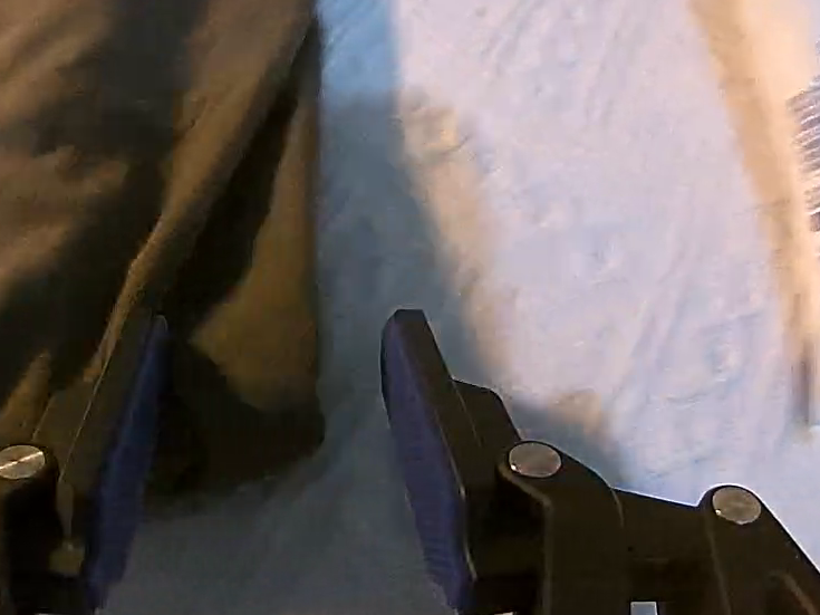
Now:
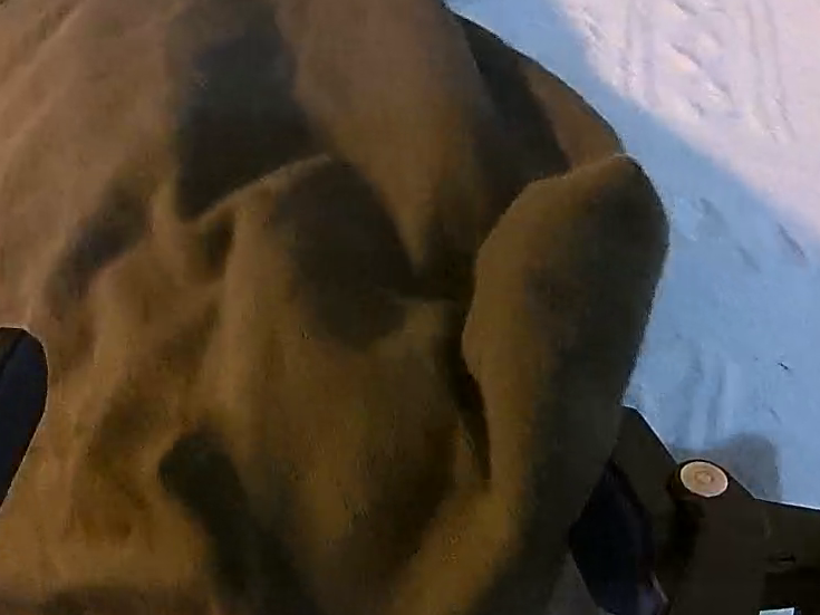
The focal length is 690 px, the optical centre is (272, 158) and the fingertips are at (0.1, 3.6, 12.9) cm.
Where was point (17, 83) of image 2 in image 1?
out of view
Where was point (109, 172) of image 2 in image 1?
[52, 2]
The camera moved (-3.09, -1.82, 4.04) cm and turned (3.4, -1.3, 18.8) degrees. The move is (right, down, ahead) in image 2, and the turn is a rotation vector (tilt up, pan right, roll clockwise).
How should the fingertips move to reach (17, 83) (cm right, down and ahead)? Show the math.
In image 1: out of view, so can't triangulate
Depth by eye ≈ 23.9 cm
Right of the camera ≈ -9.3 cm
Down from the camera ≈ -2.8 cm
Offset = (right, down, depth) - fingertips = (-9.3, -2.8, 23.9) - (0.1, 3.6, 12.9) = (-9.4, -6.4, 11.0) cm
Would closing now pinch that exact spot? no
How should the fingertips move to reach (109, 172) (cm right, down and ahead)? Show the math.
In image 1: (52, 2)
Lens distortion: too large to triangulate
Depth by eye ≈ 17.7 cm
Right of the camera = (x - centre x) * depth / focal length = (109 - 272) * 17.7 / 690 = -4.2 cm
Down from the camera = (y - centre y) * depth / focal length = (172 - 158) * 17.7 / 690 = 0.4 cm
Offset = (right, down, depth) - fingertips = (-4.2, 0.4, 17.7) - (0.1, 3.6, 12.9) = (-4.3, -3.2, 4.8) cm
Would closing now pinch that exact spot? no
